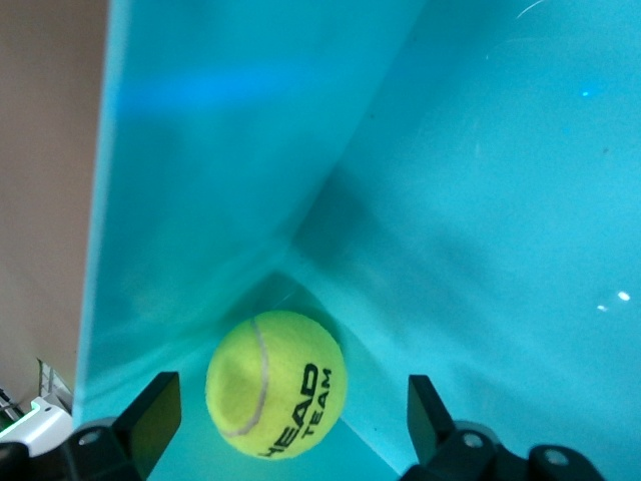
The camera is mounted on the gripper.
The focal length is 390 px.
From the camera, the surface at (47, 352) is more distant than the surface at (204, 403) by 0.267 metres.
The z-distance from the camera to the surface at (43, 87) is 0.251 metres.
As far as I can tell, the surface at (470, 159) is 0.132 metres from the camera.
